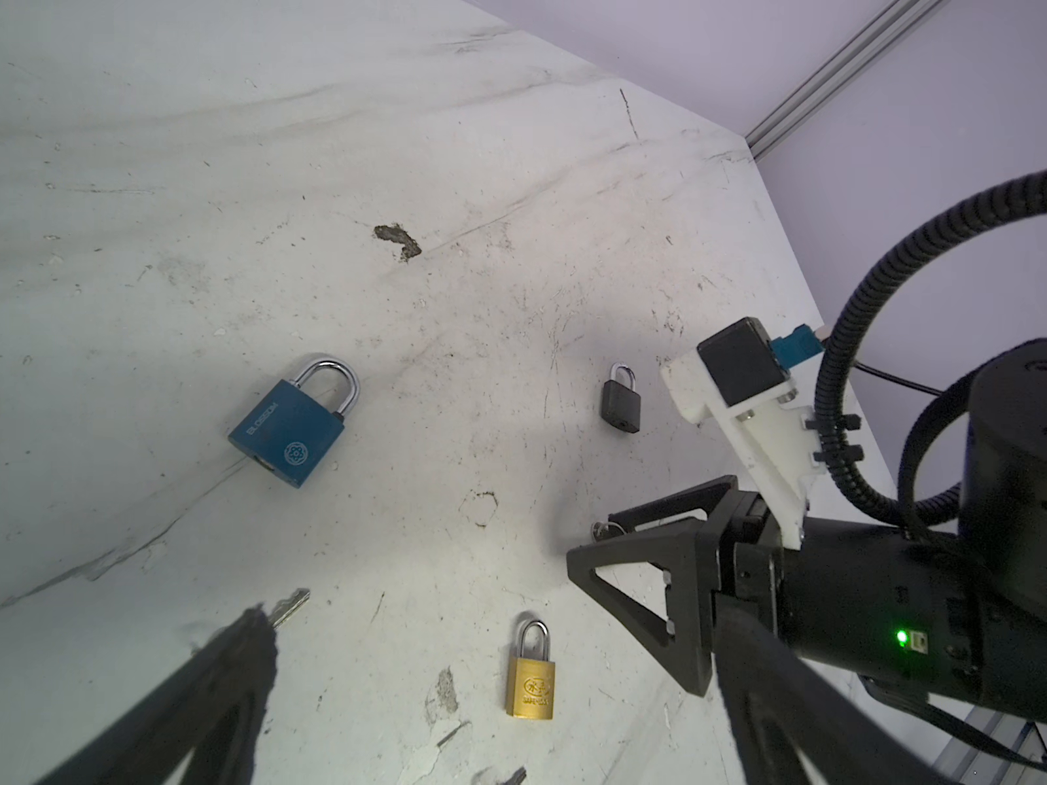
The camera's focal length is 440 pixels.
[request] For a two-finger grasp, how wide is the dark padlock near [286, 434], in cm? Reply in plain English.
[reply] The dark padlock near [286, 434] has a width of 3.7 cm.
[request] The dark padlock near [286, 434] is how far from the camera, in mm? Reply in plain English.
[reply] The z-distance from the camera to the dark padlock near [286, 434] is 206 mm.
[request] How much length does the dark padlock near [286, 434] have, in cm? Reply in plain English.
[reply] The length of the dark padlock near [286, 434] is about 6.5 cm.
